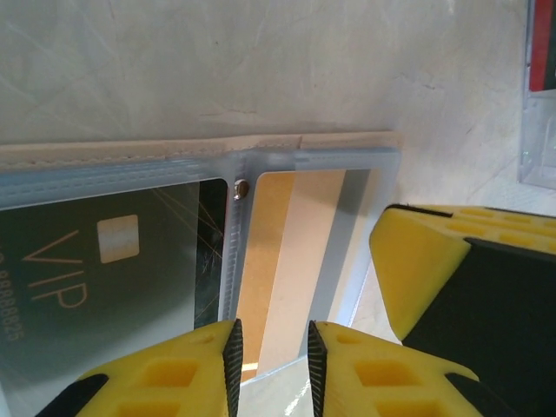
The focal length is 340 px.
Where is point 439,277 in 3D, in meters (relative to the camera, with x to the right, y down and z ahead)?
(0.044, 0.018, 0.090)

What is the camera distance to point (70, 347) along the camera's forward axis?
0.080 m

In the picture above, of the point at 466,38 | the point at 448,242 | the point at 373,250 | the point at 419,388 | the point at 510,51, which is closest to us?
the point at 419,388

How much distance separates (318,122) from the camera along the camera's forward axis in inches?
4.40

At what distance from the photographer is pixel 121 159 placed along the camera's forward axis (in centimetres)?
7.8

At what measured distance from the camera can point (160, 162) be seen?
8.1 centimetres

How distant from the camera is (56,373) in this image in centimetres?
8.1

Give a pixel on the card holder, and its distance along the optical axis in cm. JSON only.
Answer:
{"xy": [113, 156], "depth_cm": 7.7}

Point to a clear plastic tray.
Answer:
(539, 130)

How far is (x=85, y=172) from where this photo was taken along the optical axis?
6.9cm

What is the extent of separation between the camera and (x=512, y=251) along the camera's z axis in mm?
80

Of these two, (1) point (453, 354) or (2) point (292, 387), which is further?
(2) point (292, 387)

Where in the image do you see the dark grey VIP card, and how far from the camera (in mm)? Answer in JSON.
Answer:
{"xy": [87, 278], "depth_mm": 75}

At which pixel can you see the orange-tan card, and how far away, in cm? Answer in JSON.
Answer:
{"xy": [278, 243], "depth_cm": 11.1}

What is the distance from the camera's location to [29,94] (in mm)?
63

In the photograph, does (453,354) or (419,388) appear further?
(453,354)

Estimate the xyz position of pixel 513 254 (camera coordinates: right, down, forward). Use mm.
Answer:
(56, 11, 79)

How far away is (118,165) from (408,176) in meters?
0.132

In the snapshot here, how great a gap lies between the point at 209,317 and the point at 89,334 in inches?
1.36

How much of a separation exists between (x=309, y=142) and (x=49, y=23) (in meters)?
0.075
